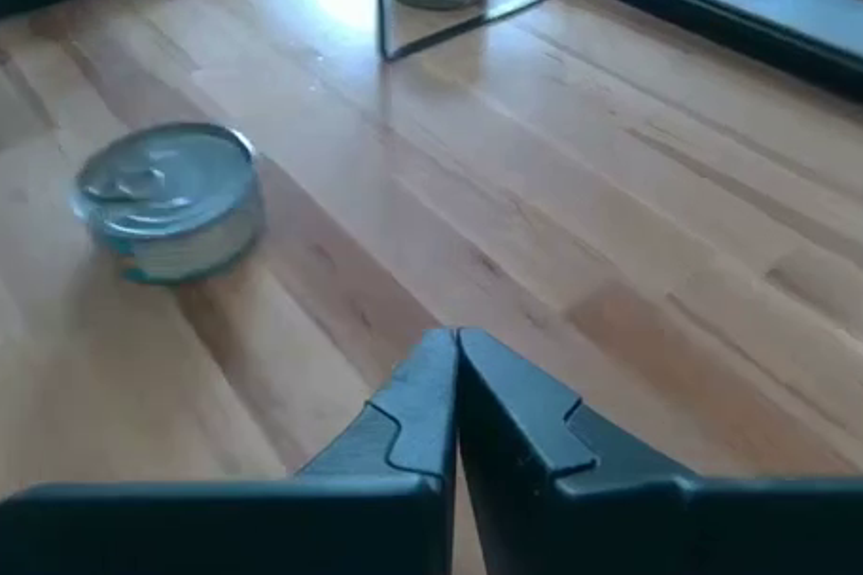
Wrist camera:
Measured from the camera, the silver-lidded tin @ (167, 195) is 283 millimetres away.
From the image, the width of the silver-lidded tin @ (167, 195) is estimated at 80 millimetres.
